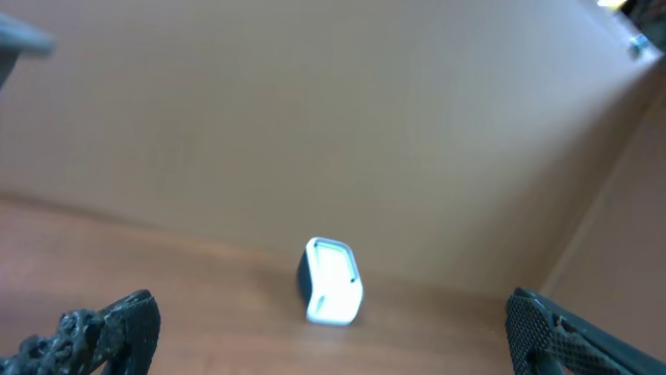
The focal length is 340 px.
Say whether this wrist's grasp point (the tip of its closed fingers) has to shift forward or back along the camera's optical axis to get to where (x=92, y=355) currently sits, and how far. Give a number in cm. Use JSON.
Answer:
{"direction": "back", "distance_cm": 2.8}

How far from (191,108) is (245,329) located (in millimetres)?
352

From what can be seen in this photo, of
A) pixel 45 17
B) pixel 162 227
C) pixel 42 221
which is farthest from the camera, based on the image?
pixel 162 227

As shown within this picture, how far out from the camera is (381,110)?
0.649 metres

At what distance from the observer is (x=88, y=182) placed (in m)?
0.542

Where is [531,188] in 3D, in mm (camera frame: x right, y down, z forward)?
(492, -1, 839)

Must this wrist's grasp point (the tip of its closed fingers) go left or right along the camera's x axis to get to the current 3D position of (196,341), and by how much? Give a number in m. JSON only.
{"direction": "left", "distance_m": 0.164}

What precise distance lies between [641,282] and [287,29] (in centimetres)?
100.6

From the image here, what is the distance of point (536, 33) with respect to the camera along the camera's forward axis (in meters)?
0.692

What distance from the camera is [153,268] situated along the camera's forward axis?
49.8 cm

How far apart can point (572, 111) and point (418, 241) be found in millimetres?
479

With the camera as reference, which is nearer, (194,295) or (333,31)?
(194,295)

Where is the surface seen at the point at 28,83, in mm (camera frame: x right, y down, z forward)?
(-434, -149, 475)

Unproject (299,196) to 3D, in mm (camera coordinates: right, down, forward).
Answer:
(-68, 15, 659)

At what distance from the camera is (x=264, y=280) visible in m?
0.581

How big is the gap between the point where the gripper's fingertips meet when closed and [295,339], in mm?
417

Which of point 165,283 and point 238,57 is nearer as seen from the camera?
point 165,283

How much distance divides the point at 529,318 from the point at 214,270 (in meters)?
0.541

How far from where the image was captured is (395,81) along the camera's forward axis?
0.638 m

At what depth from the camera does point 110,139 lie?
52.9cm

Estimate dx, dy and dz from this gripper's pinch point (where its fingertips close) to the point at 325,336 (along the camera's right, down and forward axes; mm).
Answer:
(-12, 186, 404)

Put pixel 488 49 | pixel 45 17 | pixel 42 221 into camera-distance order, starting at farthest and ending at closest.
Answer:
pixel 488 49 > pixel 42 221 > pixel 45 17

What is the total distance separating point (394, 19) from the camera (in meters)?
0.597

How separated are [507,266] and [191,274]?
31.39 inches

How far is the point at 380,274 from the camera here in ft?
2.584

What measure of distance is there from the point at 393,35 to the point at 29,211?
25.90 inches

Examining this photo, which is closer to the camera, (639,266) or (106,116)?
(106,116)
